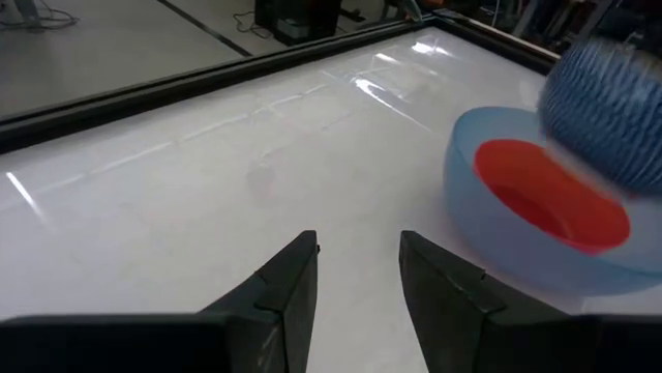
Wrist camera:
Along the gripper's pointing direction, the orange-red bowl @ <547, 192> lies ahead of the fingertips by 7in.
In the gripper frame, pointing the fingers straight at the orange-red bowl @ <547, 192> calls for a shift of 7in right and 2in down.
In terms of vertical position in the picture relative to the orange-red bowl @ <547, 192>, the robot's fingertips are further down.
